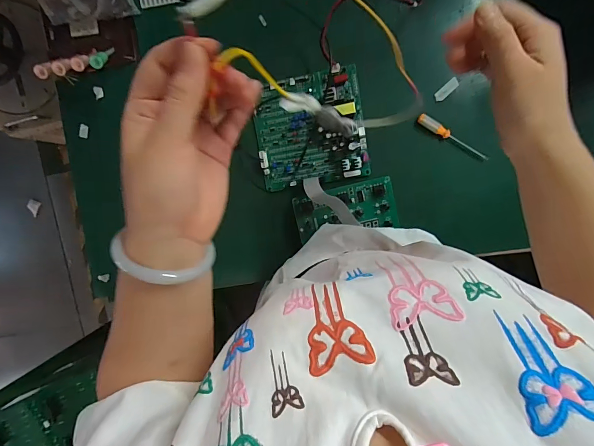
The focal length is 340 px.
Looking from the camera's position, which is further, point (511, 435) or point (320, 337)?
point (320, 337)

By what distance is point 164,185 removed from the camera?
7.84 inches

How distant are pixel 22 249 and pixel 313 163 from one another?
1804mm

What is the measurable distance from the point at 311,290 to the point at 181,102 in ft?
0.515

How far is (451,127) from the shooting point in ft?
1.779

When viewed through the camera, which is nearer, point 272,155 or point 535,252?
point 535,252

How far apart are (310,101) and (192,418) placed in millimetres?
221

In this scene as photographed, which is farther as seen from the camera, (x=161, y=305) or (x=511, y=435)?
(x=161, y=305)

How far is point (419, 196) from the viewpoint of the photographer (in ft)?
1.812

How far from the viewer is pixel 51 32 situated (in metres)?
0.563

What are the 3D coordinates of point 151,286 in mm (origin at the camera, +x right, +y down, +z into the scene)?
(-100, 43, 233)

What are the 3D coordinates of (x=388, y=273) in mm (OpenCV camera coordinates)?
(70, 39, 262)

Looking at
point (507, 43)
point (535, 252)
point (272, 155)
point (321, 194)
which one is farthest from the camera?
point (272, 155)

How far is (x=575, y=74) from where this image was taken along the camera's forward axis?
564 millimetres

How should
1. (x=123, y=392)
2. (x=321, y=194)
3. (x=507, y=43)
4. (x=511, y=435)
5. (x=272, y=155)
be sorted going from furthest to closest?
1. (x=272, y=155)
2. (x=321, y=194)
3. (x=123, y=392)
4. (x=507, y=43)
5. (x=511, y=435)

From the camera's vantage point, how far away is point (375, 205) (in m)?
0.568

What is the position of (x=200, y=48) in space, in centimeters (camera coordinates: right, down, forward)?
(-5.4, -9.8, 19.1)

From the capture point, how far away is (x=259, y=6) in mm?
546

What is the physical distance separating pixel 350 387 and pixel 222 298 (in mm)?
414

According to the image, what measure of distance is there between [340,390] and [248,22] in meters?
0.565

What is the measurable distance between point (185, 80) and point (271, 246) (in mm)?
420

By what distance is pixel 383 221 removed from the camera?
571 mm

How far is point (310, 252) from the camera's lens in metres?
0.486
